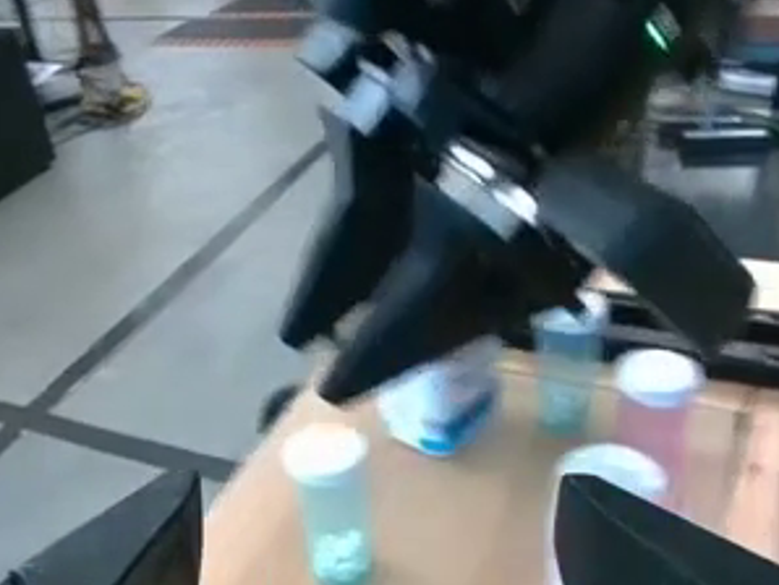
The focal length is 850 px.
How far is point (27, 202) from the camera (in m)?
3.154
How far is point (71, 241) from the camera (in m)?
2.834
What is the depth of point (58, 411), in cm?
206.6
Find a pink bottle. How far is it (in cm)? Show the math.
Position in the image: (660, 374)
Edges: (616, 418), (686, 430)
Apparent size = √((686 - 616)² + (430 - 418)²) = 71 px
True size ≈ 2.5 cm
Depth = focal length · true size / apparent size = 850 · 2.5 / 71 = 29.9 cm
